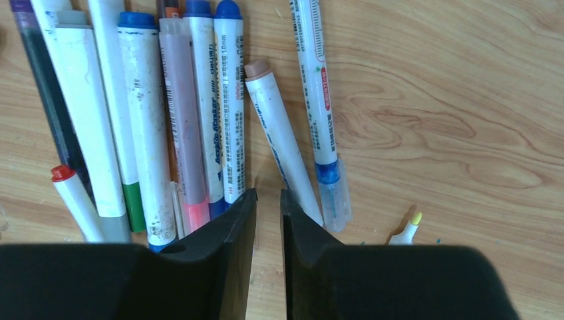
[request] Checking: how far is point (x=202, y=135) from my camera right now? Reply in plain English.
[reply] In camera coordinates, point (x=202, y=135) has a depth of 13.1 centimeters.
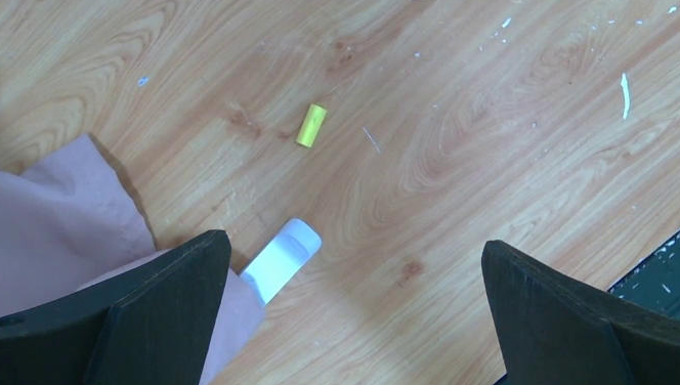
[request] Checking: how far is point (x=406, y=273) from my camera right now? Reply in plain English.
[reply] In camera coordinates, point (x=406, y=273) has a depth of 34.1 centimeters.
